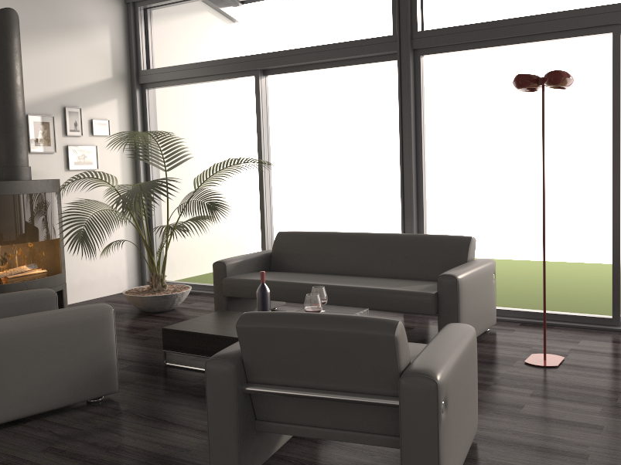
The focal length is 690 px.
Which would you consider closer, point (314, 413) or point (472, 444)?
point (314, 413)

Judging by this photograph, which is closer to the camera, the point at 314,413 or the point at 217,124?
the point at 314,413

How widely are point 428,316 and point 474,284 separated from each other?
1045 millimetres

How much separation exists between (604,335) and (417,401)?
3.02 m

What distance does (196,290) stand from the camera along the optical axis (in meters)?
7.20

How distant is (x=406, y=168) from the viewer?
576 centimetres

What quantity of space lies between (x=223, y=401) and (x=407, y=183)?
3.46m

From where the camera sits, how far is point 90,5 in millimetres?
6916

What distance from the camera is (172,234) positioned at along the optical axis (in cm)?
639

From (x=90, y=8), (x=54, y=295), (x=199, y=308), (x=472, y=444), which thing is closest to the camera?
(x=472, y=444)

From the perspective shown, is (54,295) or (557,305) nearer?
(54,295)

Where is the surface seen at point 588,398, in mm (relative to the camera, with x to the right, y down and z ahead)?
(1468, 881, 3606)

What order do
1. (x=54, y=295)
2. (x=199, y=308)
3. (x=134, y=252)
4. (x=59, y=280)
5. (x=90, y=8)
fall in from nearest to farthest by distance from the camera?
(x=54, y=295) < (x=59, y=280) < (x=199, y=308) < (x=90, y=8) < (x=134, y=252)

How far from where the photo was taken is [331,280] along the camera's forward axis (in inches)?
201

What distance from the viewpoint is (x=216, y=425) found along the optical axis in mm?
2721

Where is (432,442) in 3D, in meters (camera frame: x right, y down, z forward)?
(0.43, 0.73, 2.39)

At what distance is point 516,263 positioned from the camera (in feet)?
27.8

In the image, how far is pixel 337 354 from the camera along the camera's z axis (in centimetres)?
253

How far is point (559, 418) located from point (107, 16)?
19.4 ft

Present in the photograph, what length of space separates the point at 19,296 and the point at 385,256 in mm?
2652

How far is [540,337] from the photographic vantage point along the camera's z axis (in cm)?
488

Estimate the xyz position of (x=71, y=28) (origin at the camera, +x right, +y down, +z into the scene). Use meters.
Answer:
(-2.34, -2.01, 6.73)

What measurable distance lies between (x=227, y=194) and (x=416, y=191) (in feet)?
11.8
